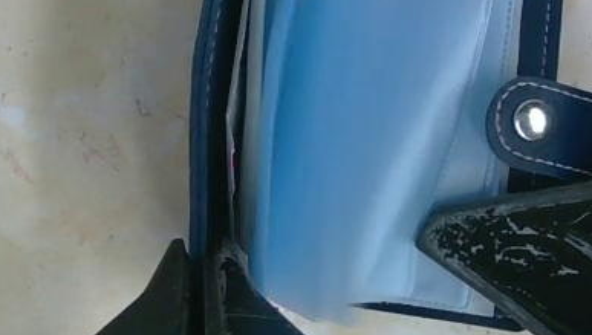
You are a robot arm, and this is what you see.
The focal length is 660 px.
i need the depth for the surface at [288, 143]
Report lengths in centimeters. 16.6
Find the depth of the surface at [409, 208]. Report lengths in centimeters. 17.9
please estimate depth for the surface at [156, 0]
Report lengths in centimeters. 18.9
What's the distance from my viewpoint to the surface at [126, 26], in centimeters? 18.6
